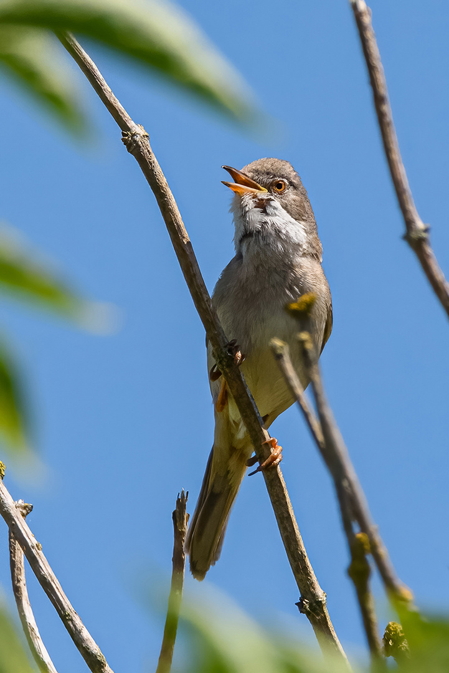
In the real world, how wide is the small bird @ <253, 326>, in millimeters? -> Looks like 38 millimeters.
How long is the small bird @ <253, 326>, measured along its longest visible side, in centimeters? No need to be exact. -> About 14 centimeters, I think.
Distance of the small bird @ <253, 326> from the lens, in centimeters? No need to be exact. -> Around 34 centimeters.
